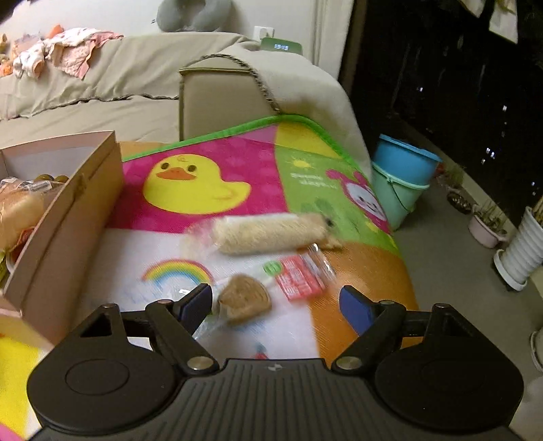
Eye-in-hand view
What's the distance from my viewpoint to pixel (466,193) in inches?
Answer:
68.2 in.
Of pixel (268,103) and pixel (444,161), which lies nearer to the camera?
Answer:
Pixel (268,103).
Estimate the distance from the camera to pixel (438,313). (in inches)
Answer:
2.9 in.
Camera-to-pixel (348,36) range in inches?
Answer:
20.9 in.
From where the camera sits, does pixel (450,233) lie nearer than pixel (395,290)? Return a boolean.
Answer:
False
